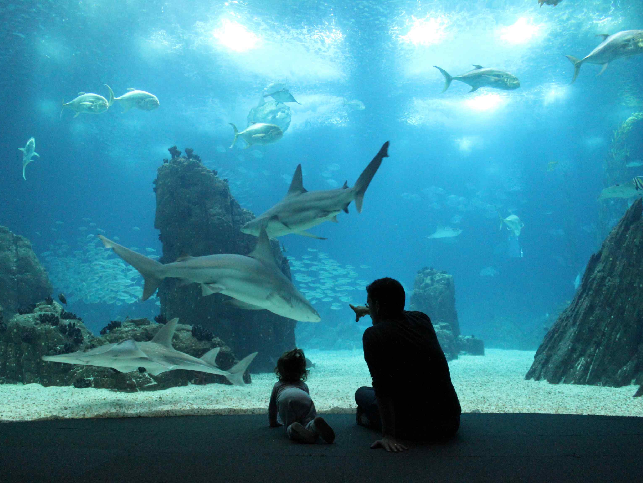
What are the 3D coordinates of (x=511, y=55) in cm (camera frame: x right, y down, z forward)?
(1148, -1121, 2017)

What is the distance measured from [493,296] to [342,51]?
4200 cm

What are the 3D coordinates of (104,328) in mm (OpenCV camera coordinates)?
(-4464, 1778, 6784)

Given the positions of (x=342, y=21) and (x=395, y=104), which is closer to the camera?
(x=342, y=21)

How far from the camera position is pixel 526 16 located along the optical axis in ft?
54.7

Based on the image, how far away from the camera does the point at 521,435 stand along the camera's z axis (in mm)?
2832

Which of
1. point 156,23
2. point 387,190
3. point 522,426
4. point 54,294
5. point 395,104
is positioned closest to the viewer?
point 522,426

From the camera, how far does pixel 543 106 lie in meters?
29.1

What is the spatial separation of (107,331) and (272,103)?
1704 cm

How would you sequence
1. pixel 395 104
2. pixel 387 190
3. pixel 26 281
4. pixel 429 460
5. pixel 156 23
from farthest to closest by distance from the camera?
1. pixel 387 190
2. pixel 395 104
3. pixel 156 23
4. pixel 26 281
5. pixel 429 460

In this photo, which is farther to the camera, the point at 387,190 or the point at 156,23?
the point at 387,190

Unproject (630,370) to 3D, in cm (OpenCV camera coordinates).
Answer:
(558, 233, 605)

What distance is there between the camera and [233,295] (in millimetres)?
4135

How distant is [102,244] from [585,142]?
53.9 meters

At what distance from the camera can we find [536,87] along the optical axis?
25037 millimetres

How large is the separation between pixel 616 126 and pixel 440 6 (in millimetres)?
25844

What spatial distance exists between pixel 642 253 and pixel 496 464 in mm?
7232

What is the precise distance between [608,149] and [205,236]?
39.8 metres

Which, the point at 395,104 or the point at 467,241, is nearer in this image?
the point at 395,104

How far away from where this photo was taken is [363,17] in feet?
54.9

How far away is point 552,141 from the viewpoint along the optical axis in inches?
1640

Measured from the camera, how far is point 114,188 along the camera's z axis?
55.9 meters

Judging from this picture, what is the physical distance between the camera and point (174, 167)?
9991 millimetres
